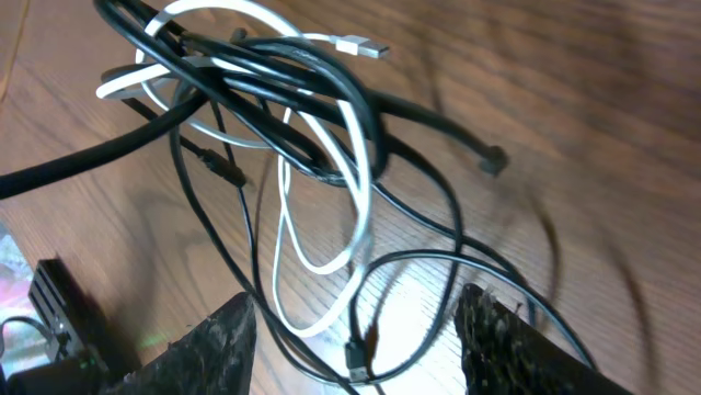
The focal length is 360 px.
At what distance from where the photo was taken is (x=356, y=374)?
0.25 metres

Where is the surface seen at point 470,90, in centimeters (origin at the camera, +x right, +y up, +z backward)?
(7.9, 6.8, -22.8)

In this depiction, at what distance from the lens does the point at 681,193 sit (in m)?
0.17

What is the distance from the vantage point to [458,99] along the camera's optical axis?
23.2 centimetres

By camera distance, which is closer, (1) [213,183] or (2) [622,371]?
(2) [622,371]

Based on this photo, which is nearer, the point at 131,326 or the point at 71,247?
the point at 131,326

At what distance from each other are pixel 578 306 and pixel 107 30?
601mm

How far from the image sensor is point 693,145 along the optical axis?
173 millimetres

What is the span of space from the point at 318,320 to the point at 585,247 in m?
0.19

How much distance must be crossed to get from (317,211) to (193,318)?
0.18m

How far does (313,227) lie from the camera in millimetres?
284

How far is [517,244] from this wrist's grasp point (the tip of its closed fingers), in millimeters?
153

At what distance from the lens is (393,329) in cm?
24.5

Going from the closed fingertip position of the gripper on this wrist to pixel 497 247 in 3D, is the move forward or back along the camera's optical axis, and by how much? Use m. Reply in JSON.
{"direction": "forward", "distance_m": 0.120}

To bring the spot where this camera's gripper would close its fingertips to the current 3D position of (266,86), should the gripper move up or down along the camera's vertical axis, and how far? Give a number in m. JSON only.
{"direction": "up", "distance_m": 0.072}

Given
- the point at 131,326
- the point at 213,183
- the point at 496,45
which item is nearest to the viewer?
the point at 496,45

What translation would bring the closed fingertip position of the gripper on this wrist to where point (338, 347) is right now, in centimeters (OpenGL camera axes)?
(-0.6, -7.9, -17.1)

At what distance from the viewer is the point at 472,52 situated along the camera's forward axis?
0.23m

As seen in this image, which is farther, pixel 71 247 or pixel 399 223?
pixel 71 247

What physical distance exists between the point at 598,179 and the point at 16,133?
0.83 metres

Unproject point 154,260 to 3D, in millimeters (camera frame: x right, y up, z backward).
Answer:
(-211, -71, -388)

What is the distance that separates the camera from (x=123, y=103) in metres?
0.44

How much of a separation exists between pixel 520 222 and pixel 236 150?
248 mm

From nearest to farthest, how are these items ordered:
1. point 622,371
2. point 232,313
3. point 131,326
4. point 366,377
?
point 232,313, point 622,371, point 366,377, point 131,326

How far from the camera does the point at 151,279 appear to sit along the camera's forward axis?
389mm

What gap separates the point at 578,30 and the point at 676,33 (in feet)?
0.14

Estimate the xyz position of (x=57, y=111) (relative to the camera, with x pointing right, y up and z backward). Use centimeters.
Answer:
(-44.3, 12.9, -53.8)
